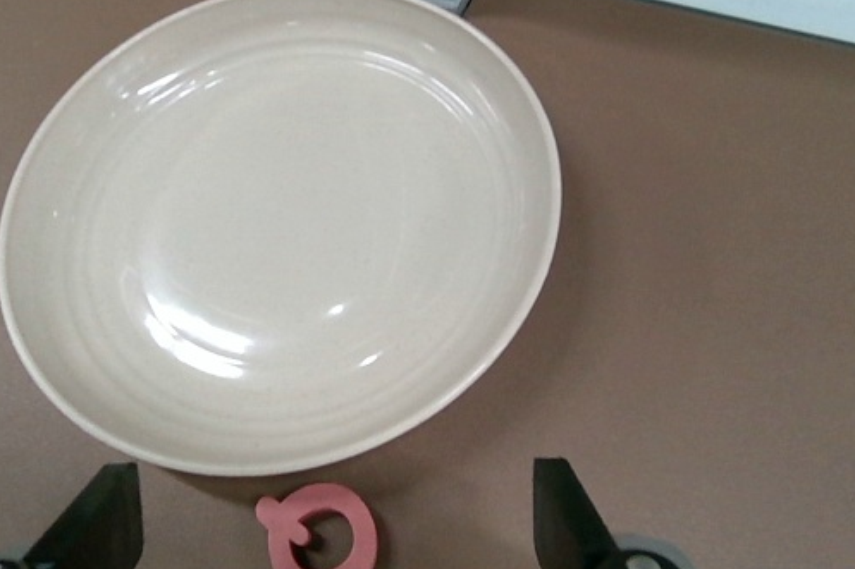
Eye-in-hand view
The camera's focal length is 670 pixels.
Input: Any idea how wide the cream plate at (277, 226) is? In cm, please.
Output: 19.2 centimeters
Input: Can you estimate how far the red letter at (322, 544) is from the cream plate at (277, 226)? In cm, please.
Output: 11.2 centimeters
